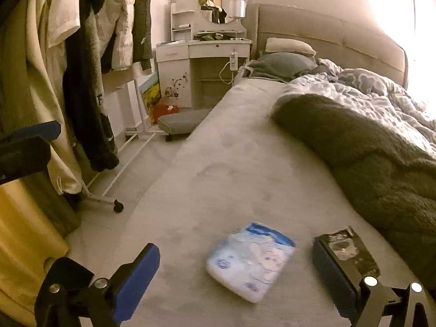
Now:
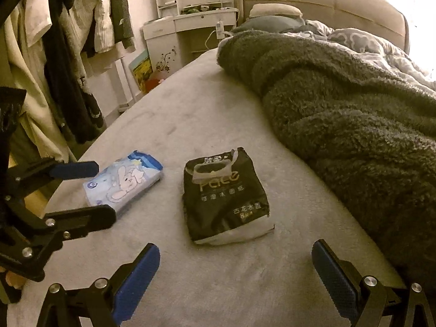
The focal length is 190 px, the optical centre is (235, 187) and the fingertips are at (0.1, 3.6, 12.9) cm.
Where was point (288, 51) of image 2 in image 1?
[367, 135]
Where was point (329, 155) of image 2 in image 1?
[398, 229]
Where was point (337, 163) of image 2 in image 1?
[403, 235]
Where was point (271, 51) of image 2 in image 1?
[352, 131]
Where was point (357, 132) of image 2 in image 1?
[416, 215]
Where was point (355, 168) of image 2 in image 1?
[414, 238]
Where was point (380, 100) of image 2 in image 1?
[418, 178]
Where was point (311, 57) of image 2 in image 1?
[383, 145]
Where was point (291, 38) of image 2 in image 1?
[360, 115]
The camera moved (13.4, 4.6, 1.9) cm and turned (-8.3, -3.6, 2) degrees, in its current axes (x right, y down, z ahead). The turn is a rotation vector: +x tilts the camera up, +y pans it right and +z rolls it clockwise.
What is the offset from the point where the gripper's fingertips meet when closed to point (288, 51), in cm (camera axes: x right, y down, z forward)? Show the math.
Match in image 1: (367, 135)
Lens distortion: too large to triangulate
Estimated depth ≈ 17.1 cm
Right of the camera ≈ 6.1 cm
Down from the camera ≈ -15.8 cm
From the fingertips = (right, down, depth) - fingertips = (6.1, -15.8, 17.1) - (0.1, 3.6, 12.9) = (6.0, -19.4, 4.2) cm
Would the fingertips close on that exact spot? no
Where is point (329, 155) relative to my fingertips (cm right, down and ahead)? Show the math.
Match in image 1: (398, 229)
Lens distortion: too large to triangulate
Estimated depth ≈ 13.6 cm
Right of the camera ≈ 7.5 cm
Down from the camera ≈ -2.6 cm
From the fingertips = (right, down, depth) - fingertips = (7.5, -2.6, 13.6) - (0.1, 3.6, 12.9) = (7.4, -6.2, 0.7) cm
Would the fingertips close on that exact spot? no
